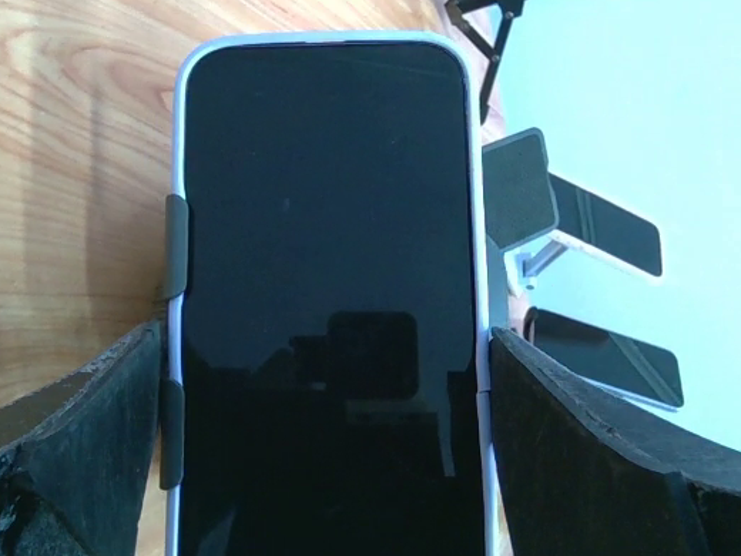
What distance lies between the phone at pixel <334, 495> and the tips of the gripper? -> Estimated at 1.4 in.
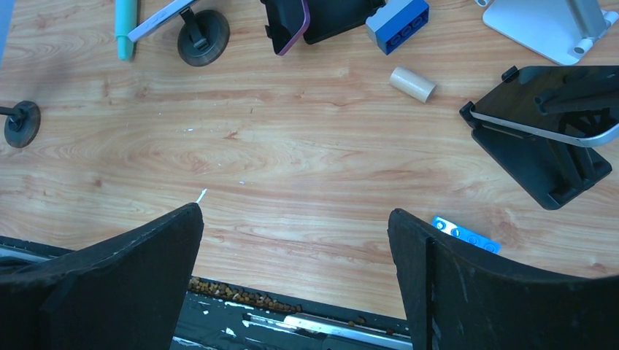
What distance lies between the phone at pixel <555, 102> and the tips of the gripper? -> Estimated at 8.9 in.
